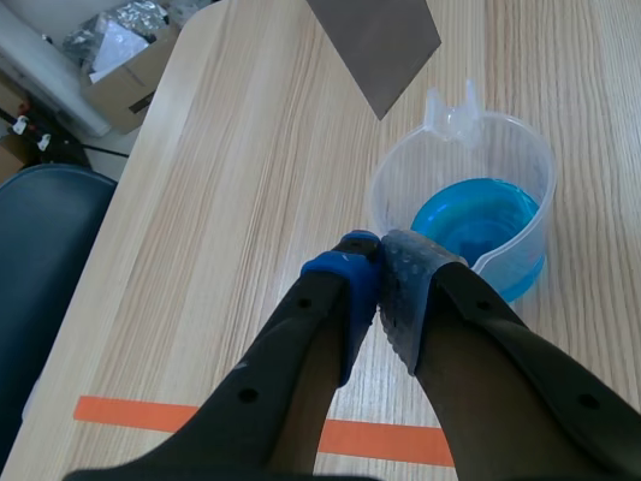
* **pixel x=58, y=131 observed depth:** 206.8 cm.
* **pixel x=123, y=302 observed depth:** 43.6 cm.
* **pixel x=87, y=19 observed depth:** 206.3 cm.
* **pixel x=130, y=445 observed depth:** 35.2 cm.
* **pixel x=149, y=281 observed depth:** 43.4 cm.
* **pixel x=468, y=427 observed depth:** 8.7 cm.
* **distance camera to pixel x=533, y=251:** 22.7 cm.
